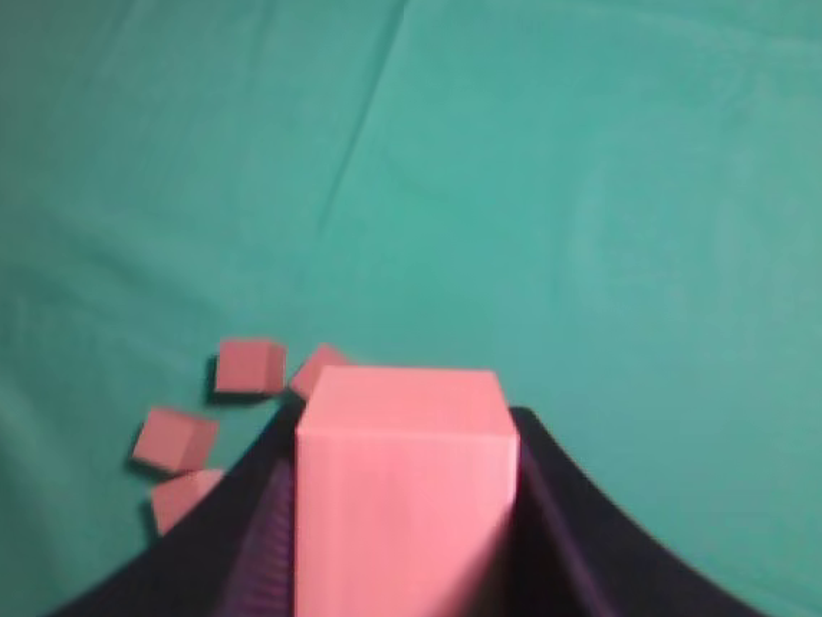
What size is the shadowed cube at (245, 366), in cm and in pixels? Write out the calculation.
True span: about 4.0 cm
Edge pixels: (217, 366), (285, 366)
Span in the image = 285 - 217 = 68 px
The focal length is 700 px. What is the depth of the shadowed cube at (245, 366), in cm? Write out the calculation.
Depth = focal length * true span / span in the image = 700 * 4.0 / 68 = 41.2 cm
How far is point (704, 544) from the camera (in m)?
0.359
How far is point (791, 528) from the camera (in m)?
0.353
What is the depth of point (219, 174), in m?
0.494
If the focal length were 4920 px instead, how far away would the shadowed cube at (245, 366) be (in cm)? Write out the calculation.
Depth = focal length * true span / span in the image = 4920 * 4.0 / 68 = 289.4 cm
